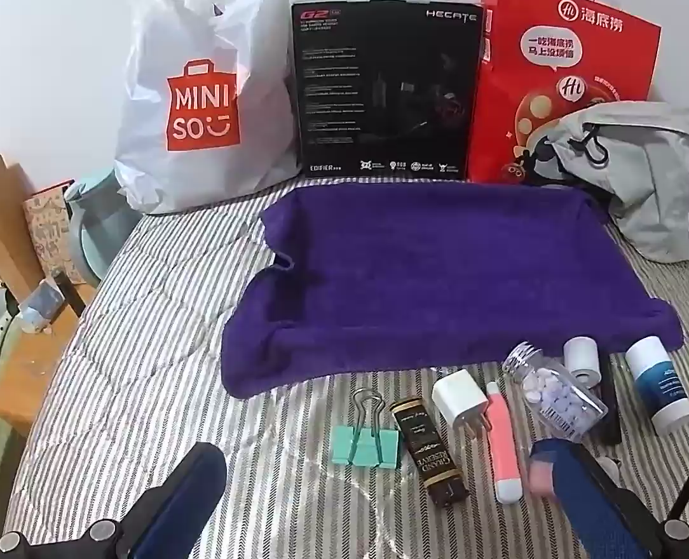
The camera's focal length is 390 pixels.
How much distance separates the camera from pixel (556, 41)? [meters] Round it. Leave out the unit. 0.33
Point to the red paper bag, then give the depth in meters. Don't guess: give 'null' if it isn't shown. (562, 78), 0.36 m
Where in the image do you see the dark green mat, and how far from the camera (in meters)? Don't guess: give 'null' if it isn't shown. null
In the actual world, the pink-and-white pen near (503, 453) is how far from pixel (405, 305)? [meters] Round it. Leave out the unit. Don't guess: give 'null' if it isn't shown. 0.15
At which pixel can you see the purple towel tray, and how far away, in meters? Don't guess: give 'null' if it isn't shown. (448, 275), 0.35 m
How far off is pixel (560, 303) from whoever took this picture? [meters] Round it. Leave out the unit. 0.31
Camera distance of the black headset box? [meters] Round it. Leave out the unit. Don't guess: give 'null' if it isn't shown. 0.42
